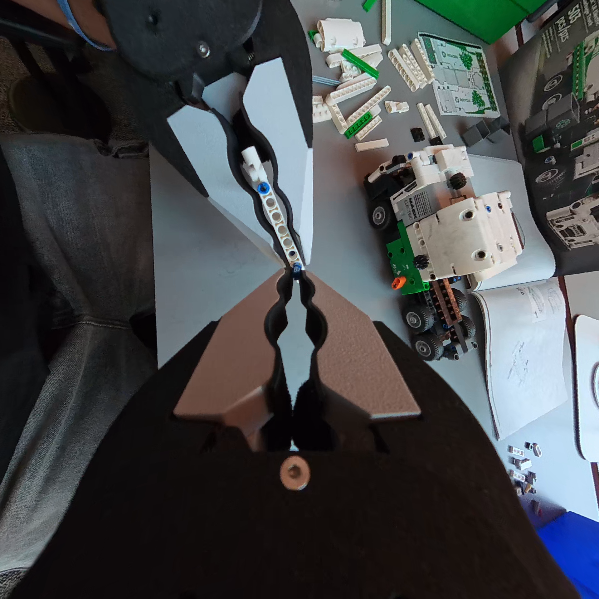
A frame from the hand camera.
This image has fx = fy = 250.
- proximity winner the surface at x=52, y=408 vs the surface at x=26, y=349: surface at x=26, y=349
- the surface at x=418, y=90 depth (from camera) (centimeters): 33.2
- the surface at x=511, y=137 distance from lens (centimeters): 40.5
- nearest pick (the surface at x=93, y=268, the surface at x=154, y=59): surface at x=154, y=59
- camera range to the surface at x=290, y=94 (centimeters): 12.5
- measured distance the surface at x=154, y=59 to the surface at x=52, y=408 (centimeters): 32.4
- Euclidean distance the surface at x=26, y=349 to the surface at x=418, y=90 (centimeters): 52.4
